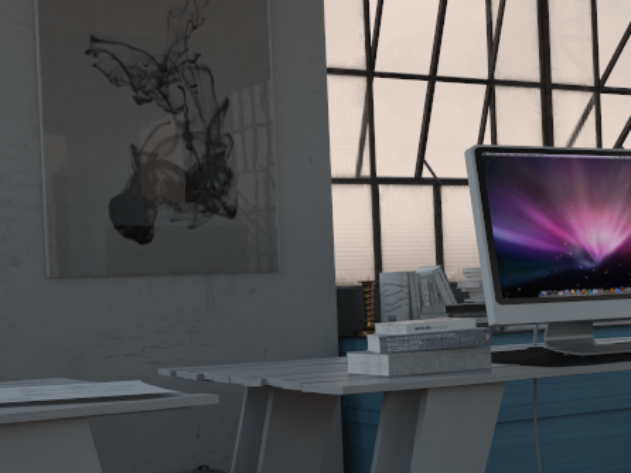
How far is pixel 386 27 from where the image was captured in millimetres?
5276

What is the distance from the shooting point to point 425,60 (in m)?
5.40

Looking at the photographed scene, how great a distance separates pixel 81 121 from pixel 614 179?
1899mm

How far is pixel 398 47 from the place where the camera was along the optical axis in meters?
5.33

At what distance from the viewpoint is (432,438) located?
264cm

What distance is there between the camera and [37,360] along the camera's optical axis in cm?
430

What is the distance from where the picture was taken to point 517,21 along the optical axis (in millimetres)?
5662

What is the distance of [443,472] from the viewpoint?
8.71 ft

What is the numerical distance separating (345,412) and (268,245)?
775 millimetres

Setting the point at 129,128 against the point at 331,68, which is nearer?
the point at 129,128

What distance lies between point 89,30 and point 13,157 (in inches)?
20.2

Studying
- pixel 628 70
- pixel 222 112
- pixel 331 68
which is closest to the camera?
pixel 222 112

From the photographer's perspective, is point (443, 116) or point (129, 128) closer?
point (129, 128)

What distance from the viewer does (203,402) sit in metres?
2.37

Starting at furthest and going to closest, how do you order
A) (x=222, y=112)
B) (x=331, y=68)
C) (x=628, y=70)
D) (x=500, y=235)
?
(x=628, y=70), (x=331, y=68), (x=222, y=112), (x=500, y=235)

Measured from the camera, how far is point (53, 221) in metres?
4.34

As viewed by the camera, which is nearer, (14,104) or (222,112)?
(14,104)

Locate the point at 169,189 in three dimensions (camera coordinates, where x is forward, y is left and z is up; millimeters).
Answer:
(4527, 510, 164)

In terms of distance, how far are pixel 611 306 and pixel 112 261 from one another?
1.85 m

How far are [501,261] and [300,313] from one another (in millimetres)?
1642

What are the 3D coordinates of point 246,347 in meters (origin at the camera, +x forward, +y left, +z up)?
(4.64, 0.25, -0.41)

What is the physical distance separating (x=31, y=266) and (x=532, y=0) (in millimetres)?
2655

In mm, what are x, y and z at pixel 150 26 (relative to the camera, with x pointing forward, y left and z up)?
(4535, 568, 732)
